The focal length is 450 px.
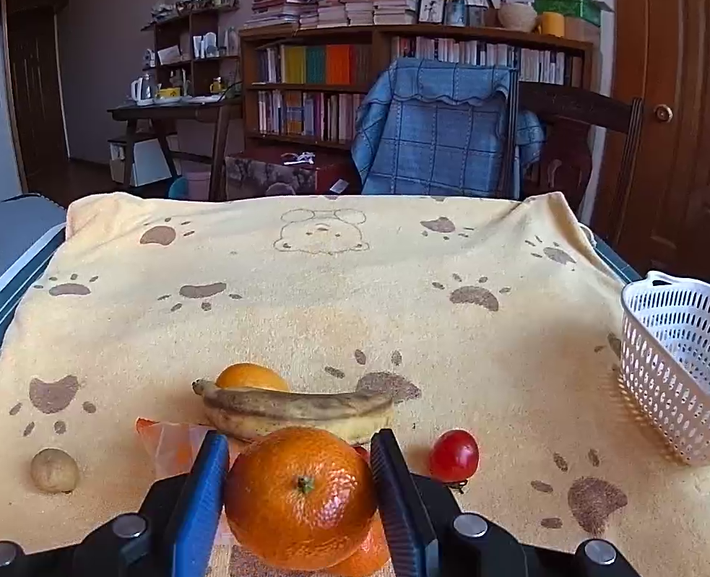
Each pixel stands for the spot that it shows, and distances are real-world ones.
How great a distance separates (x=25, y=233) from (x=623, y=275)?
73.39 inches

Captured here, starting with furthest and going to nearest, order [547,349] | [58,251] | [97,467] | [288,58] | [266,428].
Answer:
1. [288,58]
2. [58,251]
3. [547,349]
4. [97,467]
5. [266,428]

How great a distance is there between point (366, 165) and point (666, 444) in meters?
1.402

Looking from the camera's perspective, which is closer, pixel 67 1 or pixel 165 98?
pixel 165 98

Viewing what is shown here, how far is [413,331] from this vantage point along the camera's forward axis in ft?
1.128

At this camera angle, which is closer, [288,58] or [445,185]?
[445,185]

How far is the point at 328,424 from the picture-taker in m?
0.198

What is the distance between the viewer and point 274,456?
0.334 feet

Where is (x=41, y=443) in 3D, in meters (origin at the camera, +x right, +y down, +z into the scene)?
(-0.196, 0.095, 0.217)

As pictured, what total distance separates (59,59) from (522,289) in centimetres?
578.7

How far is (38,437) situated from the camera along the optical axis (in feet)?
0.724

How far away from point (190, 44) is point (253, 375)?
9.031ft

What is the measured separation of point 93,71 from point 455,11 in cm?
378.5

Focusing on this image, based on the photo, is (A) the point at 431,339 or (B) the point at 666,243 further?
(B) the point at 666,243

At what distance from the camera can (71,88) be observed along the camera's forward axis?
392.9 centimetres

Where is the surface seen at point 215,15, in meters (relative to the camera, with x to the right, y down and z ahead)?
(-0.777, -1.681, 2.237)

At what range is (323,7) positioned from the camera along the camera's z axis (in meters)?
1.593

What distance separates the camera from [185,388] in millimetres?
275

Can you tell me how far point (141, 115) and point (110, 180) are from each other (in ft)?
4.326

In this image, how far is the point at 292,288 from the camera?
0.380 metres

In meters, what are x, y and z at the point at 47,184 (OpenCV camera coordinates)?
(-2.848, -1.062, 3.390)

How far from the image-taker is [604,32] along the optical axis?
3.878ft

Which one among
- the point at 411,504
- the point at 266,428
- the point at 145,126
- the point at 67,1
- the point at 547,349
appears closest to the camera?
the point at 411,504
